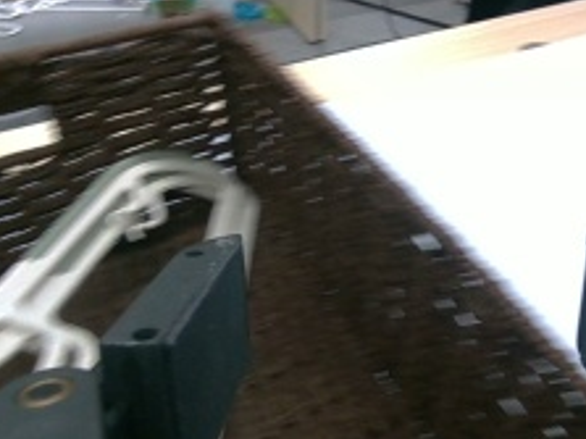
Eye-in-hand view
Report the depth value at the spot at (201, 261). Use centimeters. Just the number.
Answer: 9.5
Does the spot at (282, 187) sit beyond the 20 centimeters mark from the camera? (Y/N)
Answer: Y
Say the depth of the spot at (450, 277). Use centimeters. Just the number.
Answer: 17.9
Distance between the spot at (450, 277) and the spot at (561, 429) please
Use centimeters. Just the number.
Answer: 5.5
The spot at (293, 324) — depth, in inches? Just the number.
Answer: 11.7
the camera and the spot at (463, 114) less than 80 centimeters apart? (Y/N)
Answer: Y
